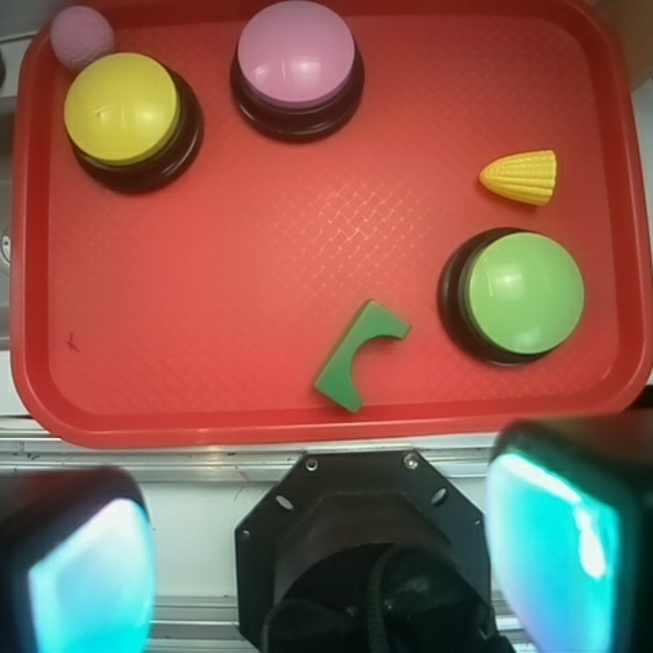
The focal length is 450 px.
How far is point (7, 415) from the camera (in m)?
0.301
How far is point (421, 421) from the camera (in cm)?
28.2
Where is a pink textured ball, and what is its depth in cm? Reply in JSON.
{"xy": [82, 33], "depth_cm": 27.9}
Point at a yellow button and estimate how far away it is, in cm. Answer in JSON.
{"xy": [120, 109], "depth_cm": 26.7}
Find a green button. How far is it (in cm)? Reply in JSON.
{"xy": [524, 291], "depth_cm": 26.4}
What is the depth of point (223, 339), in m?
0.297
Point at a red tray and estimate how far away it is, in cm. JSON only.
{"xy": [225, 271], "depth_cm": 30.0}
